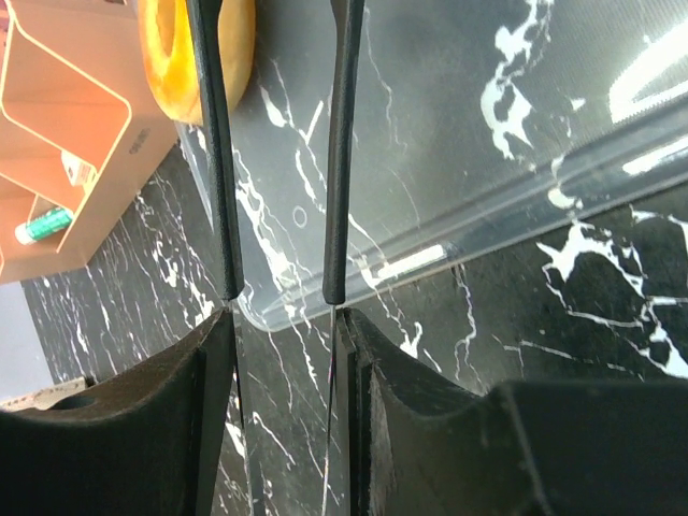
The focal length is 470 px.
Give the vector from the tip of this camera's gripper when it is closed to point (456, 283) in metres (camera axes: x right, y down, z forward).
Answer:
(0.063, -0.009, 0.040)

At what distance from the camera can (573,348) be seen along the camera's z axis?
0.532 ft

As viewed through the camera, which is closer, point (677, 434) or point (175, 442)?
point (677, 434)

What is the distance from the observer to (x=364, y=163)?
0.680 feet

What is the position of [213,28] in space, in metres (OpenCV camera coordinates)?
(-0.032, -0.056, 0.111)

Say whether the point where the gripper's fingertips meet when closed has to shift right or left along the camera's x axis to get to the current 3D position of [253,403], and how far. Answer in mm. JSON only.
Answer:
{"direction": "left", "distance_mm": 43}

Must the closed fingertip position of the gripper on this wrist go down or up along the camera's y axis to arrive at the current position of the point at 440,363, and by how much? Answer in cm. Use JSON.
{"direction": "down", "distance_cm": 2.6}

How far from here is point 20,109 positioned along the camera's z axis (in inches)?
11.72

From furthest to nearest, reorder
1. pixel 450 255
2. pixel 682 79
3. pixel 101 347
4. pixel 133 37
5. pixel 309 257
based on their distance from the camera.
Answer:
pixel 101 347
pixel 133 37
pixel 309 257
pixel 450 255
pixel 682 79

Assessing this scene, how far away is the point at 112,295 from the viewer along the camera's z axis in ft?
1.53

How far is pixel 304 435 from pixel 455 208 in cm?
17.4

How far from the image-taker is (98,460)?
0.05 meters

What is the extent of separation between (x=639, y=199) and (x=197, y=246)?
0.27 metres

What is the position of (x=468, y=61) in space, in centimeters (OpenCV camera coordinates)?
(4.3, -6.9, 16.7)

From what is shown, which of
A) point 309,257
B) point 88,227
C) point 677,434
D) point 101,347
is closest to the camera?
point 677,434

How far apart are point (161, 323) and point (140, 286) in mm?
44

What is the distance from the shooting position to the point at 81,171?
352 mm

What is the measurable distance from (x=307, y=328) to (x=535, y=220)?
0.452 ft

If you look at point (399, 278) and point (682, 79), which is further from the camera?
point (399, 278)

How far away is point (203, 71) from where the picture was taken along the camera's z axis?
111 mm

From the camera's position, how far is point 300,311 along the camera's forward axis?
0.26m

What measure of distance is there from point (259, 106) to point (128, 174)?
0.483ft

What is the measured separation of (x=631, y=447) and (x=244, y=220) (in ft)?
0.86

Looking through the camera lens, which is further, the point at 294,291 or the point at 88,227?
the point at 88,227

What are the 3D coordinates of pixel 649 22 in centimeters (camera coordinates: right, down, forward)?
(8.2, -6.4, 13.2)

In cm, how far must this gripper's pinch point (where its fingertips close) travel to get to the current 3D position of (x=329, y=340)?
10.3

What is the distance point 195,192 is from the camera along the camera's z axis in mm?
312
